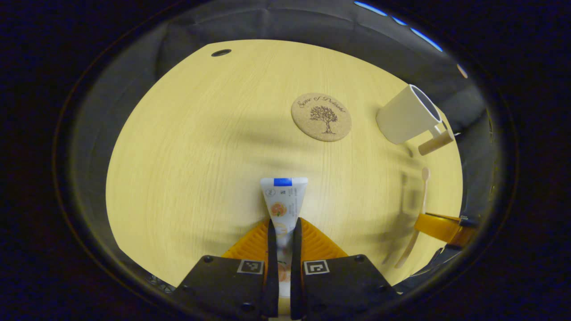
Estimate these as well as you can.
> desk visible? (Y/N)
Y
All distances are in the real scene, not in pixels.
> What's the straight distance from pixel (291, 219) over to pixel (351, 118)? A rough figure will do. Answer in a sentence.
From pixel (291, 219) to pixel (351, 118) it is 21 cm.
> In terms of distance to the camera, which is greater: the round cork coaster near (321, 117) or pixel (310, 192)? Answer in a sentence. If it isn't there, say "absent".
Of the round cork coaster near (321, 117) and pixel (310, 192), the more distant from the viewpoint is the round cork coaster near (321, 117).
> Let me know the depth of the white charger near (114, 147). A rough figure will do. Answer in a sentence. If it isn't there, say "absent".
absent
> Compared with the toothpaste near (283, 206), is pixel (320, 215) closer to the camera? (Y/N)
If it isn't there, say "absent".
N
